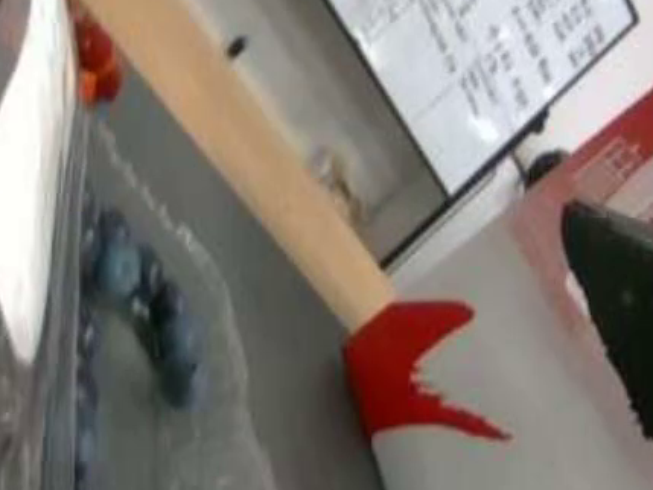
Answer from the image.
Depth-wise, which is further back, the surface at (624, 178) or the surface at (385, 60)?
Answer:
the surface at (385, 60)
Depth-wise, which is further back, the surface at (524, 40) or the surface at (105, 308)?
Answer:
the surface at (524, 40)
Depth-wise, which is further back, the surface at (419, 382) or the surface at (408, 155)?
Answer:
the surface at (408, 155)
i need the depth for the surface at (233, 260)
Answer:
47.3cm
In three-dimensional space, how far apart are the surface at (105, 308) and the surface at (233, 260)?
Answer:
18.9cm
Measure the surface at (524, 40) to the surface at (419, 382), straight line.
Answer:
266.6cm
